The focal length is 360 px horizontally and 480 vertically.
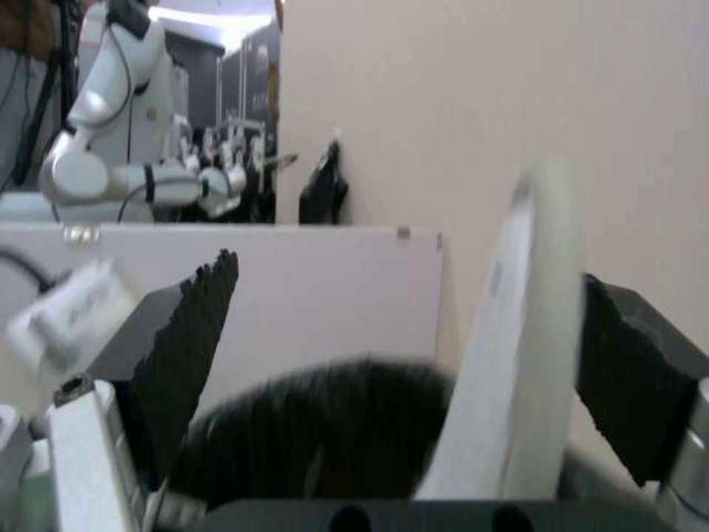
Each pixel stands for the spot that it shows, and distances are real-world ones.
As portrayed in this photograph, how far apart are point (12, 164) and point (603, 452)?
238.9cm

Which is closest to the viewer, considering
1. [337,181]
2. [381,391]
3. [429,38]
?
[381,391]

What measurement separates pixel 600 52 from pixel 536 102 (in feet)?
0.45

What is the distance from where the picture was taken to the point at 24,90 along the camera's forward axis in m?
1.66

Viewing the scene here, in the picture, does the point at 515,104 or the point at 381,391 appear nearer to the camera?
the point at 381,391

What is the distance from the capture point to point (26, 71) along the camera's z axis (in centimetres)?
166.0

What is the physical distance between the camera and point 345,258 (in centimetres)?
83.7

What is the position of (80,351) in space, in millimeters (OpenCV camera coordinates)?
(-129, 30, 166)

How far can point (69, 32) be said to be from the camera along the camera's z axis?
176.4cm

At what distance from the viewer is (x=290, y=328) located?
0.77 metres

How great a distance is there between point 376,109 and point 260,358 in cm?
81.4

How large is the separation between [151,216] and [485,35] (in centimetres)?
99.7

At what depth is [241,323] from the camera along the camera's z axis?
0.70m

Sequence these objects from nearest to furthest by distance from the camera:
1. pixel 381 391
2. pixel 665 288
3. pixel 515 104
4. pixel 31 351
pixel 31 351, pixel 381 391, pixel 665 288, pixel 515 104

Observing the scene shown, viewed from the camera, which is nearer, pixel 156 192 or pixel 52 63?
pixel 156 192

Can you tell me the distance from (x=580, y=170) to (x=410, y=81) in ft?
1.82

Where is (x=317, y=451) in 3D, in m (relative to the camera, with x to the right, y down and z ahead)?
(-0.024, 0.086, 0.222)

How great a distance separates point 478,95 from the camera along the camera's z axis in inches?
37.21

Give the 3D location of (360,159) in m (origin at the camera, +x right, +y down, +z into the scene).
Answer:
(0.014, -0.300, 1.356)

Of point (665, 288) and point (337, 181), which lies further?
point (337, 181)

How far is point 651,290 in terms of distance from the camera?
2.232 feet

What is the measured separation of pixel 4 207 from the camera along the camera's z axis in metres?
0.95

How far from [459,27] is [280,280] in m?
0.72
